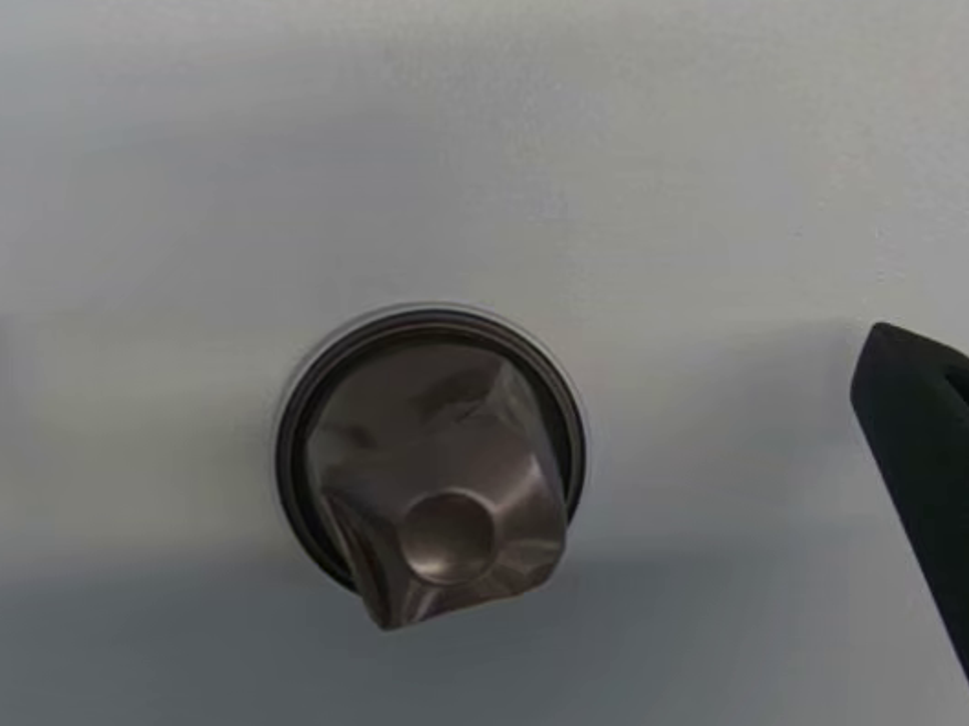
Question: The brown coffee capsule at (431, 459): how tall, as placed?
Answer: approximately 2.9 cm

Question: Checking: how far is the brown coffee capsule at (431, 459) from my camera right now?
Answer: approximately 10.9 cm

